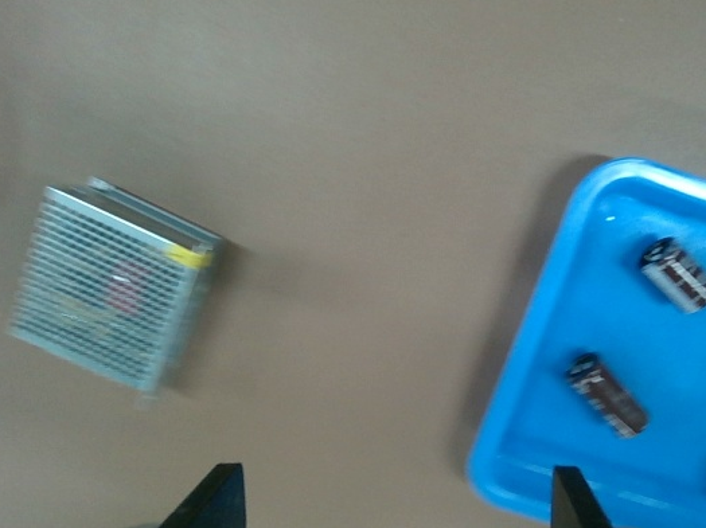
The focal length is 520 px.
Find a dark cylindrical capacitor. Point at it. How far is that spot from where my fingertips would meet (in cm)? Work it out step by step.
Where the fingertips would meet: pixel (397, 494), depth ≈ 16.4 cm
Dark cylindrical capacitor: pixel (673, 270), depth ≈ 33.6 cm
Forward = object depth - fingertip depth = 33.6 - 16.4 = 17.2 cm
Right of the fingertips ≈ 16.7 cm
Down from the fingertips ≈ -7.9 cm
Total distance = √(forward² + right² + down²) = √(17.2² + 16.7² + (-7.9)²) = 25.2 cm
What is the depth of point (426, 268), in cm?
37.0
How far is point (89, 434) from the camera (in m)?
0.410
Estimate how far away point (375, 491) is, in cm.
41.8
